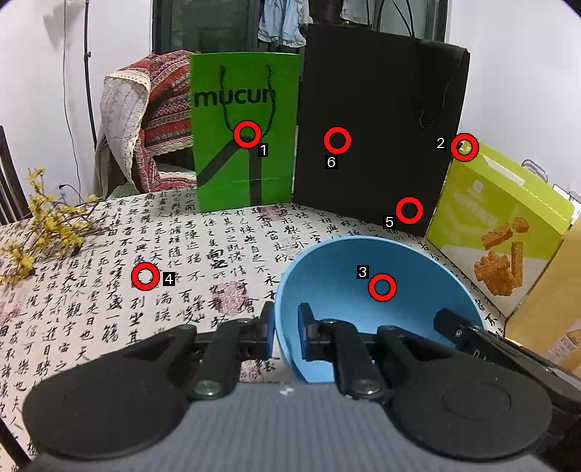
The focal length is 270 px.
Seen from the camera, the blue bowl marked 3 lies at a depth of 22.6 cm.
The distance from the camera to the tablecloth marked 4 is 34.6 cm.
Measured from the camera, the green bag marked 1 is 42.2 cm away.
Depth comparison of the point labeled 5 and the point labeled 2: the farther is the point labeled 5.
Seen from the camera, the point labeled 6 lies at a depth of 42.7 cm.
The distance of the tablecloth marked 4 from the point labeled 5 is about 44.1 cm.
